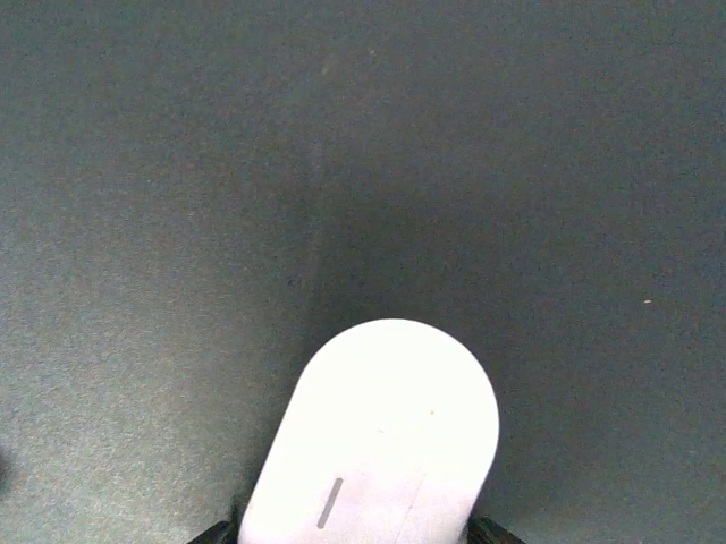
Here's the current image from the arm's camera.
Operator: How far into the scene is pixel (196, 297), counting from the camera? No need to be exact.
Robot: about 10 centimetres
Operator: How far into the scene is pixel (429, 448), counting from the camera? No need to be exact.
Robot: about 9 centimetres
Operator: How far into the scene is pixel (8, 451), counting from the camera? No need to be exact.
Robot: about 10 centimetres
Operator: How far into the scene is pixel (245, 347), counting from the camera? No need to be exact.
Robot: about 11 centimetres
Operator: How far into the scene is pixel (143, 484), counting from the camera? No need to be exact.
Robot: about 11 centimetres
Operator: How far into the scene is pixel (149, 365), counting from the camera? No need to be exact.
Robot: about 11 centimetres
